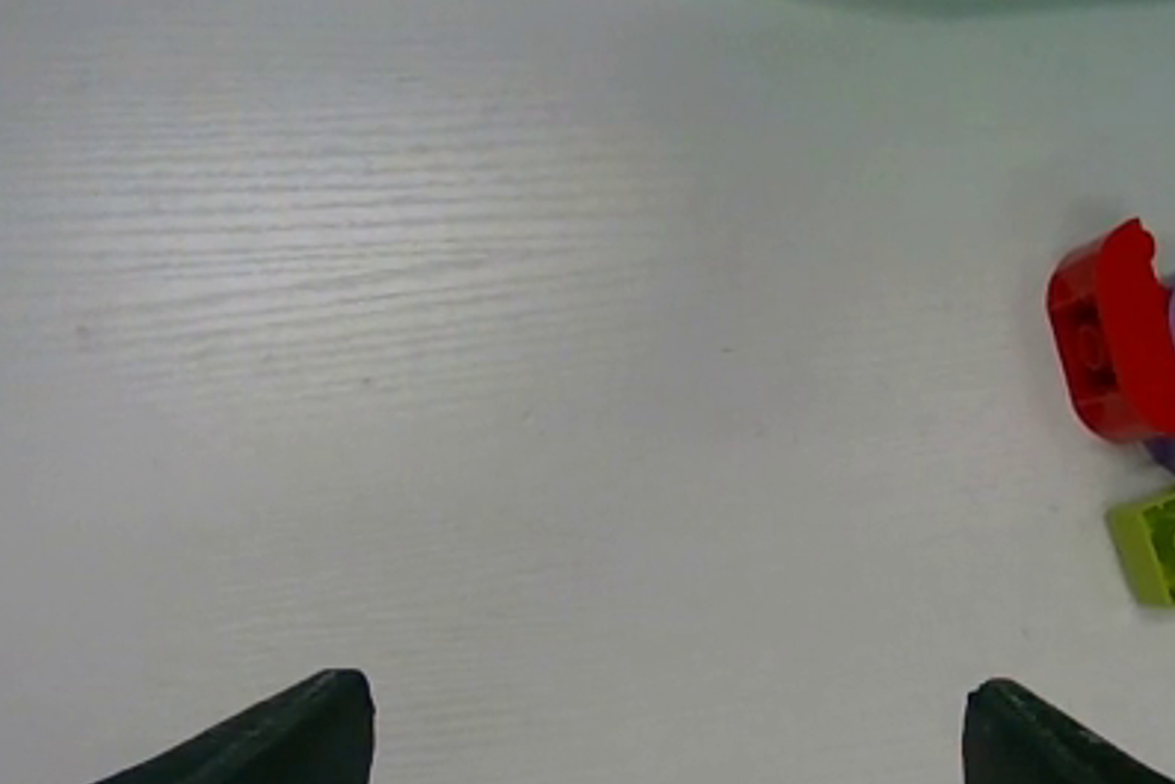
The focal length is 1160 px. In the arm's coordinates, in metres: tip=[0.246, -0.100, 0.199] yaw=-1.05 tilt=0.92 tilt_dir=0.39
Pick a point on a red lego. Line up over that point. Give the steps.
Red lego: at (1111, 326)
Going straight down, the gripper lands at: (573, 640)
Offset right in the picture: about 0.147 m
Offset up in the picture: about 0.090 m
Picture right, in the arm's axes = (cos(yaw), sin(yaw)) = (cos(-1.05), sin(-1.05)) = (0.498, -0.867)
Picture up, in the arm's axes = (-sin(yaw), cos(yaw)) = (0.867, 0.498)
Move = offset right * picture right + offset up * picture up = 0.147 * (0.498, -0.867) + 0.090 * (0.867, 0.498) = (0.151, -0.083) m
Target = tip + move = (0.246, -0.100) + (0.151, -0.083) = (0.397, -0.183) m
Length of the move = sqrt(0.151^2 + (-0.083)^2) = 0.172 m
Already lined up (within 0.02 m)? 0.172 >= 0.02, so no
